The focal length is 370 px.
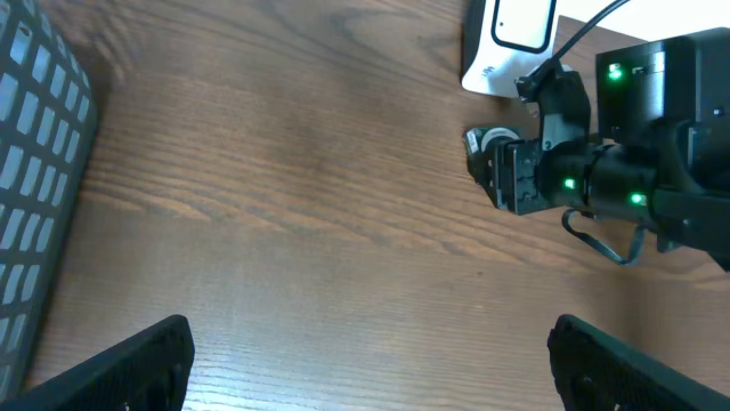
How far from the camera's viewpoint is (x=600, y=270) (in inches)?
17.71

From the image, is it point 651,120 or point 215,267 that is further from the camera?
point 215,267

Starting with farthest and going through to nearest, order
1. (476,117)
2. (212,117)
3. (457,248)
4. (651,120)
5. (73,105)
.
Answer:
(476,117), (457,248), (212,117), (73,105), (651,120)

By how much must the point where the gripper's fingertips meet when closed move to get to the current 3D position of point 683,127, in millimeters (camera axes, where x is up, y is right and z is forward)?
(81, 192, 126)

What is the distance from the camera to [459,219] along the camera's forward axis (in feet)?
1.379

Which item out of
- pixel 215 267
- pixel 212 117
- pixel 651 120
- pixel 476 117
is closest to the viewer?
pixel 651 120

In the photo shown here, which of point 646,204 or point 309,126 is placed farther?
point 309,126

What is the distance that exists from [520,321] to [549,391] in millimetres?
81

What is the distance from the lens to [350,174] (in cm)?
40.2

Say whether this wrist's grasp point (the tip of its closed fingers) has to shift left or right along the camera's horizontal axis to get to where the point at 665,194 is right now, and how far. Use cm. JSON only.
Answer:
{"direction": "right", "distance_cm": 18.8}

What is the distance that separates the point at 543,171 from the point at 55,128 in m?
0.393

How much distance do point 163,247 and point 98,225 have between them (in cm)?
6.0

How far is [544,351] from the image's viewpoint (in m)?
0.414

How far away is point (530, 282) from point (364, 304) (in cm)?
19.7

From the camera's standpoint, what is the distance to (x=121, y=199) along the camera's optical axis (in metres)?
0.347

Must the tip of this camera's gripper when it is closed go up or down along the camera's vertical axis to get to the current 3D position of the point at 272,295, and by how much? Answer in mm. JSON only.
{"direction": "down", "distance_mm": 53}

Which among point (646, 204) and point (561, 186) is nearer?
point (646, 204)

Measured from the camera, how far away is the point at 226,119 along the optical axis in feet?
1.259

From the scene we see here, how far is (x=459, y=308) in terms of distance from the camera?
40.1cm

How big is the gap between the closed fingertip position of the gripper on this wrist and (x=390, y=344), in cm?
30.3

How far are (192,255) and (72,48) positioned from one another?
238mm

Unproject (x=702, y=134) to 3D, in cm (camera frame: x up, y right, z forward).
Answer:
(4.3, 20.0, 21.9)

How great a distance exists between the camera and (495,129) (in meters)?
0.423

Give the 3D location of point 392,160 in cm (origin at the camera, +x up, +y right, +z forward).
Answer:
(5.1, 2.8, 41.6)

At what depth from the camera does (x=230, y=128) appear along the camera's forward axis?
1.256 ft

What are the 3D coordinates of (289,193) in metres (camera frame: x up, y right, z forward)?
(0.013, -0.082, 0.384)

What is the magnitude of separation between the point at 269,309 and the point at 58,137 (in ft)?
0.725
